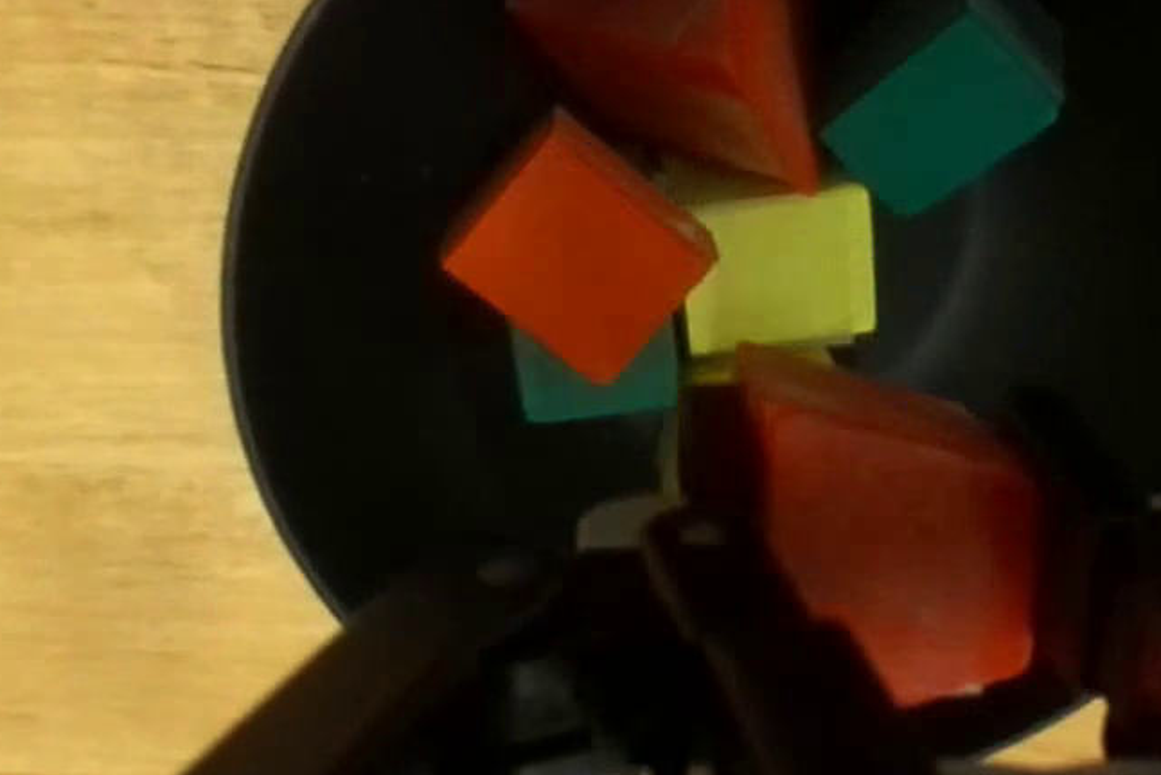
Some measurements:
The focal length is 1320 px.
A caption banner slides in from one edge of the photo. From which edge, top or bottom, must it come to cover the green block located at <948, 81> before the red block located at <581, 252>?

Top.

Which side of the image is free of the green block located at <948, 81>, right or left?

Left.

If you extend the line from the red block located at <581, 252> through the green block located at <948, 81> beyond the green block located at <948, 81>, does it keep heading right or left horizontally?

Right.

